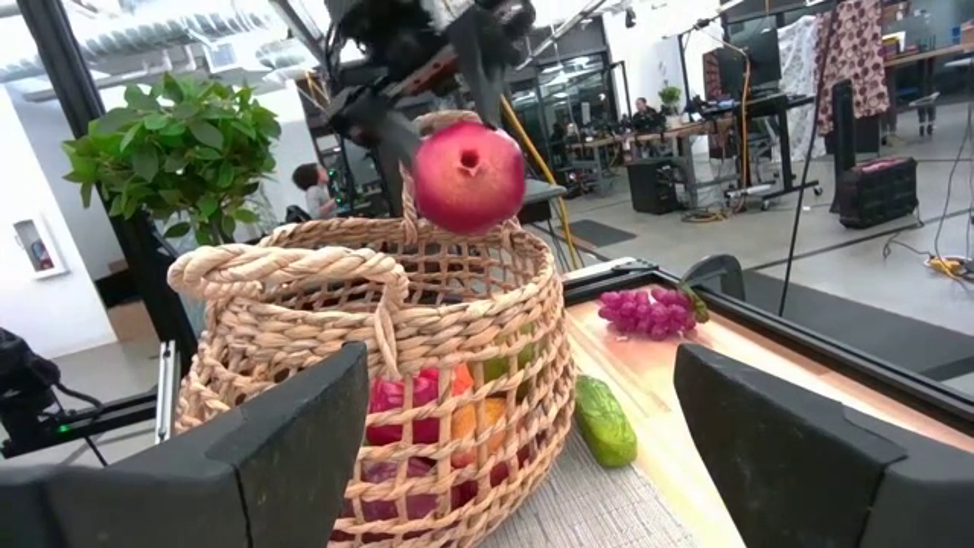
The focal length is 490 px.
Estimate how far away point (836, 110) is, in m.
3.57
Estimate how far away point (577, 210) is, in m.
5.76
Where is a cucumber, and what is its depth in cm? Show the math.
Location: (606, 422)
Opposite edges: (582, 430), (623, 410)
Size in the image = sqrt((623 - 582)^2 + (430 - 410)^2) = 46 px
Physical size ≈ 3.8 cm
Distance from the camera = focal length * physical size / size in the image = 490 * 3.8 / 46 = 40.5 cm
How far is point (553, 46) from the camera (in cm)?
509.3
